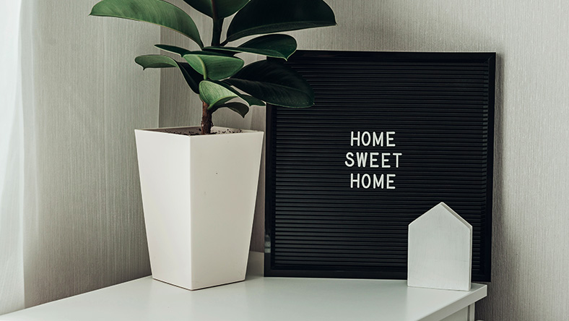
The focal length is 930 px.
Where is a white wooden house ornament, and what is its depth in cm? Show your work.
Position in the image: (440, 250)
Edges: (440, 203), (440, 288)
Span in the image = 288 - 203 = 85 px
Physical span ≈ 10.7 cm
Depth = focal length · physical span / span in the image = 930 · 10.7 / 85 = 117.1 cm
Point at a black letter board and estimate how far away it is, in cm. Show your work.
Position in the image: (386, 163)
Edges: (265, 261), (494, 57)
Span in the image = √((494 - 265)² + (261 - 57)²) = 307 px
Physical span ≈ 41.1 cm
Depth = focal length · physical span / span in the image = 930 · 41.1 / 307 = 124.5 cm
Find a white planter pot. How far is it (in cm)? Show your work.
Position in the image: (198, 202)
Edges: (197, 127), (198, 288)
Span in the image = √((198 - 197)² + (288 - 127)²) = 161 px
Physical span ≈ 20.4 cm
Depth = focal length · physical span / span in the image = 930 · 20.4 / 161 = 117.8 cm
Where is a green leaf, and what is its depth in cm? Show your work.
Position in the image: (265, 46)
Edges: (203, 48), (295, 45)
Span in the image = √((295 - 203)² + (48 - 45)²) = 92 px
Physical span ≈ 11.3 cm
Depth = focal length · physical span / span in the image = 930 · 11.3 / 92 = 114.2 cm
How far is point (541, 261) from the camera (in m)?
1.228
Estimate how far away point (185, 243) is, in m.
1.178
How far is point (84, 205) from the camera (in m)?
1.248
